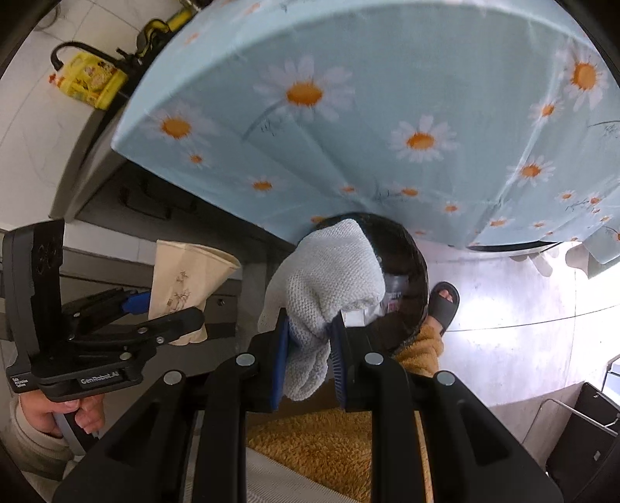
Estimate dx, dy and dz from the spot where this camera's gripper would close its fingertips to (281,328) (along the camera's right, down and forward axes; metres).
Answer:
(-0.012, -0.005, -0.029)

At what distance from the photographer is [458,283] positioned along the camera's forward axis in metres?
0.753

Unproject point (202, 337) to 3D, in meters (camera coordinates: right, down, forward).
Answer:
(-0.091, 0.071, 0.185)

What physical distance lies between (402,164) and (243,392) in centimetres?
21.5

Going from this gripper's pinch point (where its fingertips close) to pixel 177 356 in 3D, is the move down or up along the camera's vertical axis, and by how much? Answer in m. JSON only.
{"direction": "down", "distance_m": 0.337}

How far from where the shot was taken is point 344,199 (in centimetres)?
31.5

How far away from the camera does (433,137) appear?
15.0cm

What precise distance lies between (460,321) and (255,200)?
82.7 centimetres

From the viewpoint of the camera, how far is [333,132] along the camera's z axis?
0.546 feet

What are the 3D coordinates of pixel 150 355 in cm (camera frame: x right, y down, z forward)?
(-10.0, 6.3, 11.9)

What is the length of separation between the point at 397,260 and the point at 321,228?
0.152 meters

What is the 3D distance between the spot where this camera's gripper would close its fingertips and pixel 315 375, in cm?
3.1

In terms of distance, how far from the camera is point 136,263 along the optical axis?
2.018 feet

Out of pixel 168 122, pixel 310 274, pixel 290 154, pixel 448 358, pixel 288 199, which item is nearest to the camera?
pixel 310 274

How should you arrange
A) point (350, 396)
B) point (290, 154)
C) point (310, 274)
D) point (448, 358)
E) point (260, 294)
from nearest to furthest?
1. point (350, 396)
2. point (310, 274)
3. point (290, 154)
4. point (448, 358)
5. point (260, 294)

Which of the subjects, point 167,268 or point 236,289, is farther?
point 236,289

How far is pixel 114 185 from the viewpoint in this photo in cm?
27.1

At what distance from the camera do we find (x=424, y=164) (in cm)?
19.0

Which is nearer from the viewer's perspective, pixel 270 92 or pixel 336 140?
pixel 270 92

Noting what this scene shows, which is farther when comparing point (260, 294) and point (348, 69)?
point (260, 294)

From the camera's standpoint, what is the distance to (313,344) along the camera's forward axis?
10.8 centimetres

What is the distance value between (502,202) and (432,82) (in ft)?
0.703

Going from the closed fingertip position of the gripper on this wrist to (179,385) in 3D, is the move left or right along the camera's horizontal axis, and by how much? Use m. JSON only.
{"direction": "left", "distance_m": 0.042}

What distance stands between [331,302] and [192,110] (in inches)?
6.30

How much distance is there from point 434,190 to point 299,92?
0.187 meters

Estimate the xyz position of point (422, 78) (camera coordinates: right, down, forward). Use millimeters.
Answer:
(67, -104, 97)

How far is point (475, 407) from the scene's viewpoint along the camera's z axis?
0.155ft
